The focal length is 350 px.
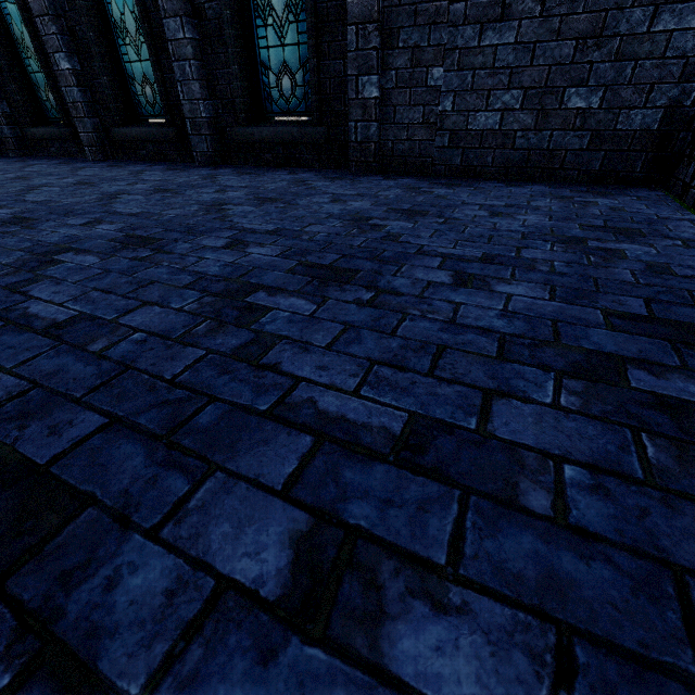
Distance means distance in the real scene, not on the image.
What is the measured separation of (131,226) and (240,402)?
97.3 inches

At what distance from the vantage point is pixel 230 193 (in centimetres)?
384

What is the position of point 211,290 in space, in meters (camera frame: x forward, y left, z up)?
(1.71, 0.67, 0.28)

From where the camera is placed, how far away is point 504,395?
3.42ft

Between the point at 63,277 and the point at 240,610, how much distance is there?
2.04 meters

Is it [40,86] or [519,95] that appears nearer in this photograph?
[519,95]

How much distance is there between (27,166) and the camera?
6.43 metres

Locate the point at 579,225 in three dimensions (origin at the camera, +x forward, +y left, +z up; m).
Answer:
(2.57, -1.71, 0.90)

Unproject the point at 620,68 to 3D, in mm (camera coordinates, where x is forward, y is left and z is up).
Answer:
(3465, -2723, 2777)

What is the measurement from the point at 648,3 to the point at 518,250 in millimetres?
3252

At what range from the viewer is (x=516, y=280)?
1.75m

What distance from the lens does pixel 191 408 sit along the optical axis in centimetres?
102

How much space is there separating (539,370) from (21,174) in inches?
308

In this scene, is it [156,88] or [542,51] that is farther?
[156,88]

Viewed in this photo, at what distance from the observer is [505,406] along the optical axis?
1.00m

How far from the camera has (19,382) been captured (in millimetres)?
1132

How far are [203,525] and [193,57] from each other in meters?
6.85

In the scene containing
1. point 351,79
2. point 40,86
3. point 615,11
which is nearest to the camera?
point 615,11

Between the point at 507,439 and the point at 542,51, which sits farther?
the point at 542,51

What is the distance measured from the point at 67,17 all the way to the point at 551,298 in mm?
9200

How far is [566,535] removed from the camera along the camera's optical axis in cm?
70

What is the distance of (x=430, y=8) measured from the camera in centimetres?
384

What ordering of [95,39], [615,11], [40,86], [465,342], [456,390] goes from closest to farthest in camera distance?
[456,390]
[465,342]
[615,11]
[95,39]
[40,86]
